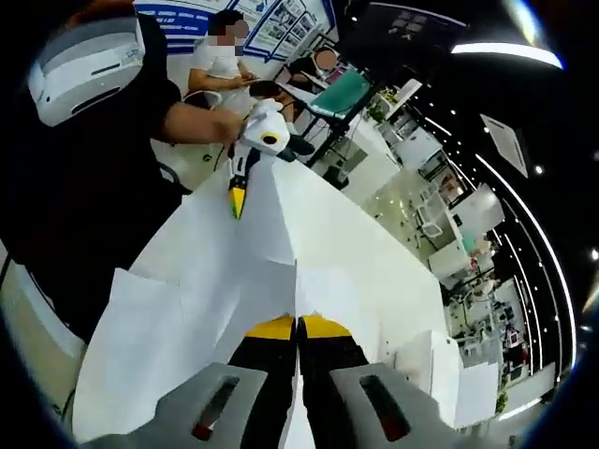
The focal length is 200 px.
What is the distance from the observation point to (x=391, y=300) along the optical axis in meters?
0.548

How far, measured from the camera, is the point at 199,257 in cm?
30.8

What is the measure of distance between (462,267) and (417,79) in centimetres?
365.1

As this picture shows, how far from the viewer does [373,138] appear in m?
1.999

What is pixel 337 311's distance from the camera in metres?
0.414

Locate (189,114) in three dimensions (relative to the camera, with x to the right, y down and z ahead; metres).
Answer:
(-0.255, -0.266, 0.355)

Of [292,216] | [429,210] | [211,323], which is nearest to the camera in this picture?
[211,323]

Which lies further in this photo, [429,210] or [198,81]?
[429,210]

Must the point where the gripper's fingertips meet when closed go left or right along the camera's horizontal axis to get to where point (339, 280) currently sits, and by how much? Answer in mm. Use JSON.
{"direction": "right", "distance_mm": 90}

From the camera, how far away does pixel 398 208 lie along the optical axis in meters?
3.615

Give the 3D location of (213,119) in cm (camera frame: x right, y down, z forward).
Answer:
(-19.1, -24.6, 36.9)

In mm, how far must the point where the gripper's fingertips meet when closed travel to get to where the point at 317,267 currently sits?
329

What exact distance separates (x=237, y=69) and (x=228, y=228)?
1.348 metres

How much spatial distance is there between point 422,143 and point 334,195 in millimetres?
2343

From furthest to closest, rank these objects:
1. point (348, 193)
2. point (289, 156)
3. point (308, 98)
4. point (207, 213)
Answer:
point (348, 193)
point (308, 98)
point (289, 156)
point (207, 213)

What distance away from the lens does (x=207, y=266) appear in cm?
30.8

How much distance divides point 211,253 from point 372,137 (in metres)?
2.274

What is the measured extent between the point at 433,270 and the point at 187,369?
3.861 meters

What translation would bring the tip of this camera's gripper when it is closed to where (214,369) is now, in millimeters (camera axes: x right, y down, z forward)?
(-41, -5, -76)

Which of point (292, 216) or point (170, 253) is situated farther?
point (292, 216)

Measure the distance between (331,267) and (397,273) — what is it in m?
0.344

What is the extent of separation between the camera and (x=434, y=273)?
114.70 inches

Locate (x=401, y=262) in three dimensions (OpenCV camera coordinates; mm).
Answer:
(427, 143, 723)

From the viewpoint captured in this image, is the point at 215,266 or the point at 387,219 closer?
the point at 215,266

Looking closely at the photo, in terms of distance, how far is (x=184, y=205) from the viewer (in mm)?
340

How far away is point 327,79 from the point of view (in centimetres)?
134.1

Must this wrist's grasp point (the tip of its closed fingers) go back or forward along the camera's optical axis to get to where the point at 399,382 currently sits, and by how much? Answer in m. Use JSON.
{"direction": "back", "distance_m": 0.085}
